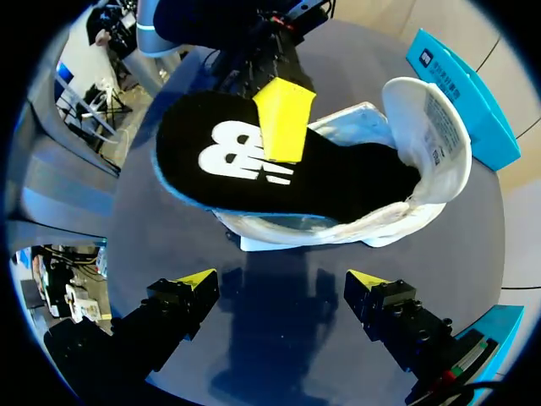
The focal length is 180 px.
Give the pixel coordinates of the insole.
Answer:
[338,181]

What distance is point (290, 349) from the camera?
0.166m

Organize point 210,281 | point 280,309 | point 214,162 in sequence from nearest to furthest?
point 214,162 → point 210,281 → point 280,309

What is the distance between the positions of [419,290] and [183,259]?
1.061 ft

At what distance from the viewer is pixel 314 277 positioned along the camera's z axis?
187 millimetres

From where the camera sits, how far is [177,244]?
0.635 ft

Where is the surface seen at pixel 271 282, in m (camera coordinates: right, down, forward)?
(-0.011, 0.083, 0.185)

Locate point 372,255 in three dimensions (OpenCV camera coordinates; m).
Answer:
(0.109, 0.057, 0.191)

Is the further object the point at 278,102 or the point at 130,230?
the point at 130,230

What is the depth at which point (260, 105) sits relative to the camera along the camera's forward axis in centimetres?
7.4

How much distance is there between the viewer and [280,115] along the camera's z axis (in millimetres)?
71

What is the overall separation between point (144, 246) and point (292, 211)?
0.231 m

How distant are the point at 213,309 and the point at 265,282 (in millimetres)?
76

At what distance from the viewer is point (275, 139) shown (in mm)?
75

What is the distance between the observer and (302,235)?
109mm

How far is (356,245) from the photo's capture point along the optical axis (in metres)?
0.194

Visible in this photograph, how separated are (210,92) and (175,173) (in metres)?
0.039

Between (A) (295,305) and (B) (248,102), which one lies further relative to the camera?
(A) (295,305)
